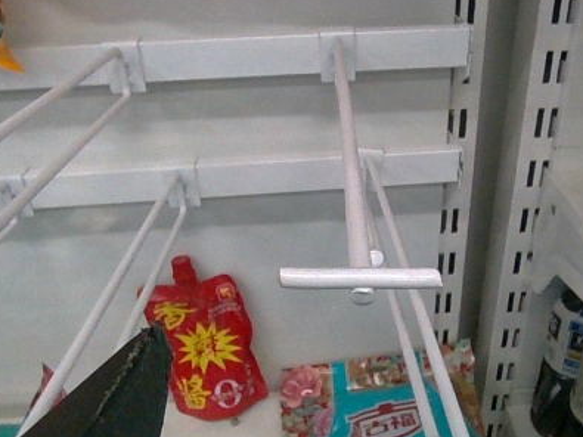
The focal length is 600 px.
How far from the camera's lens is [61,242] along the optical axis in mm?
540

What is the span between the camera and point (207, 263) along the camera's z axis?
556 mm

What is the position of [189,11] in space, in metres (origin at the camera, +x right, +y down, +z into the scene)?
(-0.072, -0.150, 0.440)

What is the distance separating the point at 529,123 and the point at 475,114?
0.048 meters

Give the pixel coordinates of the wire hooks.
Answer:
(359,219)

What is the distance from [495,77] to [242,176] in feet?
0.780

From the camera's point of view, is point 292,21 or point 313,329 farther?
point 313,329

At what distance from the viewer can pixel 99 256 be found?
0.547 metres

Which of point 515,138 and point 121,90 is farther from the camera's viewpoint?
point 515,138

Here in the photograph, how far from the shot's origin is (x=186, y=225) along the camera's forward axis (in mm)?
535

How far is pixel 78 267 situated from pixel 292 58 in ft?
0.899

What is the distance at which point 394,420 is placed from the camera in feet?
1.751

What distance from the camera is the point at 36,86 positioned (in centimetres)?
43.8

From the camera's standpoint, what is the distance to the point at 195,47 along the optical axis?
43.5 centimetres

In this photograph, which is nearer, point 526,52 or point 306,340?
point 526,52

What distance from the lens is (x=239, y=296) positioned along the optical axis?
0.566m

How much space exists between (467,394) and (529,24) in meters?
0.345

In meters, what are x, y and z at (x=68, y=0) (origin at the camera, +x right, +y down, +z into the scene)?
(-0.154, -0.152, 0.435)
